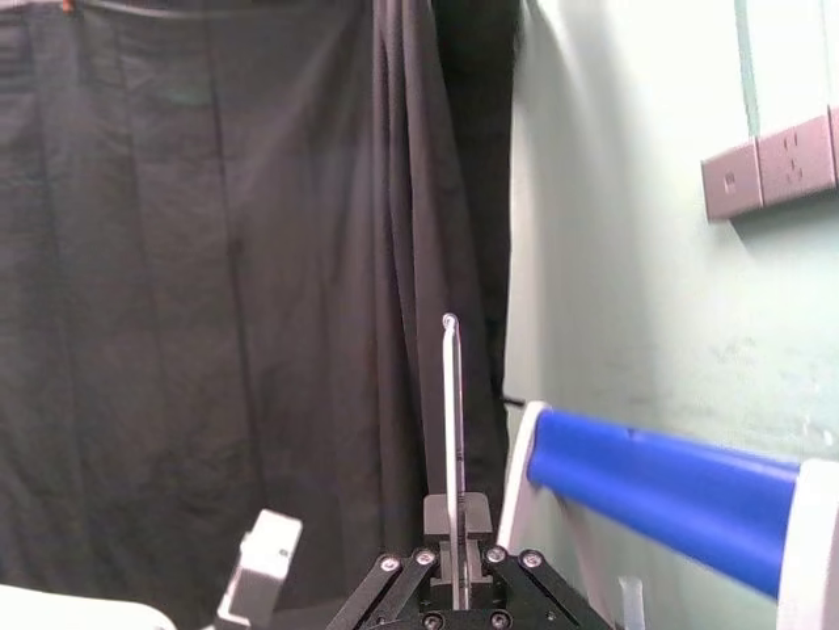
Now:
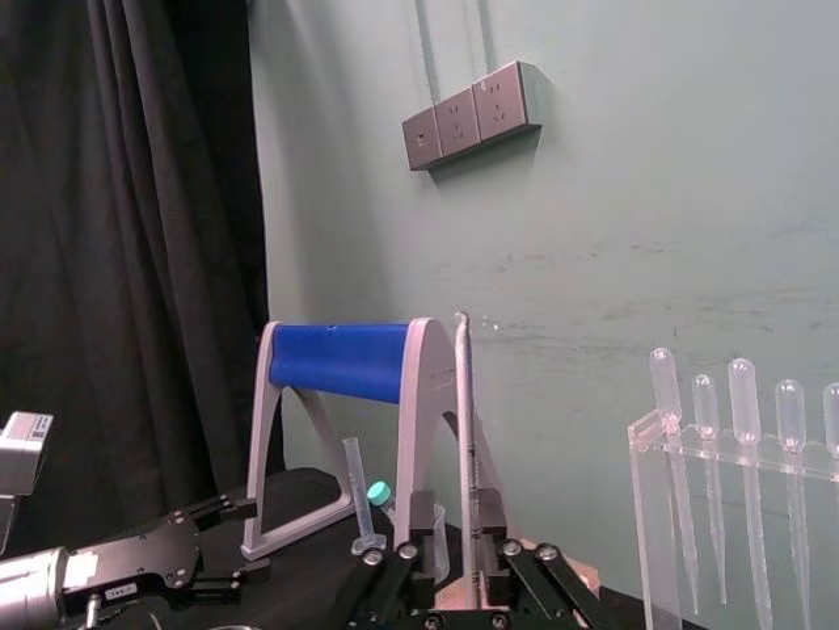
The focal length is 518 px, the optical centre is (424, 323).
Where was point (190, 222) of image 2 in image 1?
[442, 271]
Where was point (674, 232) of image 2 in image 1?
out of view
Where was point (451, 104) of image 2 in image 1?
[787, 136]
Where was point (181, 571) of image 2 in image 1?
out of view
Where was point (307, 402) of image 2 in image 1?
[568, 508]
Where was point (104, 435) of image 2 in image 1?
[335, 471]
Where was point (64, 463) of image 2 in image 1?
[300, 492]
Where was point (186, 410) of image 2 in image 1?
[414, 464]
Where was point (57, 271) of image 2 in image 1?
[317, 308]
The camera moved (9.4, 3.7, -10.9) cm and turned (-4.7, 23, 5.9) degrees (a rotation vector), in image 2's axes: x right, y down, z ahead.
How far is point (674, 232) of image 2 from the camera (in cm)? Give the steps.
Match in image 1: out of view, so can't triangulate
Depth by eye ≈ 62.6 cm
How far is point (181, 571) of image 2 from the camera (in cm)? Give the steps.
Match in image 1: out of view, so can't triangulate
Depth by eye ≈ 40.7 cm
